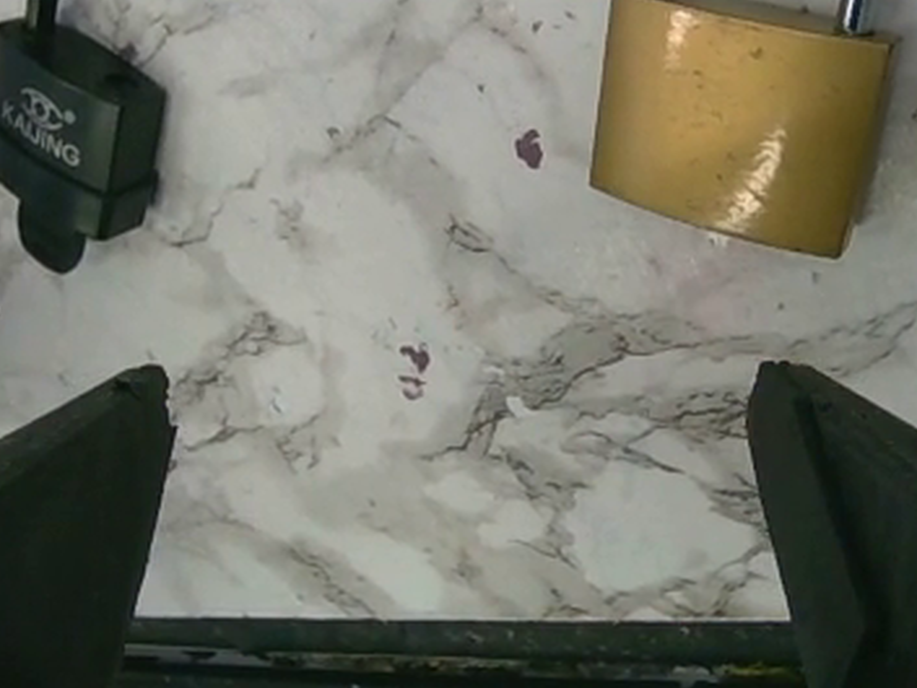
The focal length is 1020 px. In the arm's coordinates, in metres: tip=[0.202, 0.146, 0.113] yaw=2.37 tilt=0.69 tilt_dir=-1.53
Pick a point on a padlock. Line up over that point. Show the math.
Padlock: pixel (739, 107)
Spot straight below the gripper: (682, 212)
Offset right in the picture ≈ 0.011 m
Offset up in the picture ≈ 0.023 m
Picture right, in the arm's axes = (cos(yaw), sin(yaw)) = (cos(2.37), sin(2.37)) = (-0.717, 0.697)
Picture up, in the arm's axes = (-sin(yaw), cos(yaw)) = (-0.697, -0.717)
Move = offset right · picture right + offset up · picture up = 0.011 · (-0.717, 0.697) + 0.023 · (-0.697, -0.717) = (-0.024, -0.009) m
New position = tip + move = (0.202, 0.146) + (-0.024, -0.009) = (0.178, 0.137) m
Length of the move = √((-0.024)² + (-0.009)²) = 0.026 m
Lined up before moving (within 0.02 m)? 0.026 ≥ 0.02, so no
